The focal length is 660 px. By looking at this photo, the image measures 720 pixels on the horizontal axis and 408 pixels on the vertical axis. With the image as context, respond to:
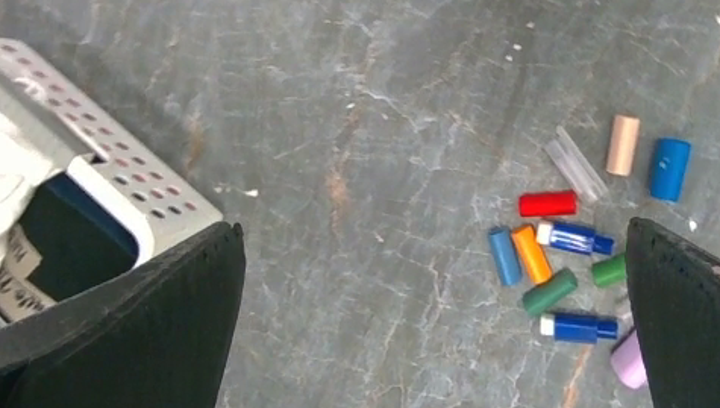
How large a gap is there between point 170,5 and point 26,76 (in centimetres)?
9.5

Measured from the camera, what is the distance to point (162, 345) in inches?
4.40

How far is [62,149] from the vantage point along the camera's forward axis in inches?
14.18

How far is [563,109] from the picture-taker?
34.0cm

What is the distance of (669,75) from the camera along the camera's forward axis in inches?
12.48

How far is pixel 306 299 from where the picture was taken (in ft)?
1.367

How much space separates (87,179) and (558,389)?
27.8 cm

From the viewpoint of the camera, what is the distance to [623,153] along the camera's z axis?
324 mm

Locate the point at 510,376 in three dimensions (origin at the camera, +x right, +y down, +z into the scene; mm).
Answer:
(87, 99, 377)

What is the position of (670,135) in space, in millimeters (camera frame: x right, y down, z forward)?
(162, -35, 322)

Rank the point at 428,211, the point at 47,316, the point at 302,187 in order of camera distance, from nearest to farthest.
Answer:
the point at 47,316, the point at 428,211, the point at 302,187

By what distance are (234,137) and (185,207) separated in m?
0.051

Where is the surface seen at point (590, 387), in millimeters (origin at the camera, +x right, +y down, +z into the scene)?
(129, 102, 361)

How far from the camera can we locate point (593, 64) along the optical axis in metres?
0.330

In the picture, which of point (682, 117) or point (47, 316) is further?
point (682, 117)

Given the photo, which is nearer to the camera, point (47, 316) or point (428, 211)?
point (47, 316)

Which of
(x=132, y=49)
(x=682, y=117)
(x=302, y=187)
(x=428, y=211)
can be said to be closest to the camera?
(x=682, y=117)

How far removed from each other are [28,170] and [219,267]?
10.96 inches

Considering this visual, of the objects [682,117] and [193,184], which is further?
[193,184]

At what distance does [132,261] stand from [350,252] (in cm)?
12.0

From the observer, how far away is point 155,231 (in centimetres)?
35.9

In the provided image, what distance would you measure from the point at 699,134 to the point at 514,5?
118 mm

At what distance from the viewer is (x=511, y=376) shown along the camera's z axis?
37.7 centimetres
